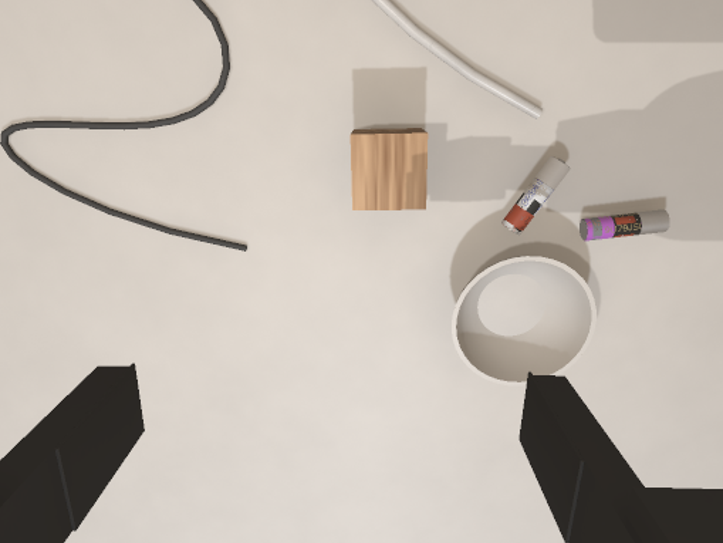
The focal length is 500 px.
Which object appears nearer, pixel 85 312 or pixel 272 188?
pixel 272 188

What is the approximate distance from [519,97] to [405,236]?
10.9 centimetres

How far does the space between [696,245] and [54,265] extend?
0.433 meters

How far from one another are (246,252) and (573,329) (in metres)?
0.223

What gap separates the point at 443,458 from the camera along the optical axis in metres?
0.391

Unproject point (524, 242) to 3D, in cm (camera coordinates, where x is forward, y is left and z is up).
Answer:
(33.0, -10.8, 1.9)

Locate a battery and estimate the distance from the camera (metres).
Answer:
[536,195], 0.306 metres

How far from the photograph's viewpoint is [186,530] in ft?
1.390

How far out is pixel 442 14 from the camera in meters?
0.287

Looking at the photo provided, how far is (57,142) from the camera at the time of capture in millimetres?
318

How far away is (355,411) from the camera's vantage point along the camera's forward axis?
0.379 meters

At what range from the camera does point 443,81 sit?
0.299 metres

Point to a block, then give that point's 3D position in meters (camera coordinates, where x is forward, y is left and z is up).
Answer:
[389,169], at (0.276, -0.016, 0.056)

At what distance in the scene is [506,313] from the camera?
1.127 feet

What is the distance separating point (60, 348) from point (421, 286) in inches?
10.57

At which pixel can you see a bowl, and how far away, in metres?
(523, 320), 0.345 metres

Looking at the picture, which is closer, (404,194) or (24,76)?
(404,194)

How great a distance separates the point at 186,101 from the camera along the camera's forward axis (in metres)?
0.307

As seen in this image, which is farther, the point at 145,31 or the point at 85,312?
the point at 85,312

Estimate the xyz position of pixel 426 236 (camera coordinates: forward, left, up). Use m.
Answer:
(0.331, -0.043, 0.023)
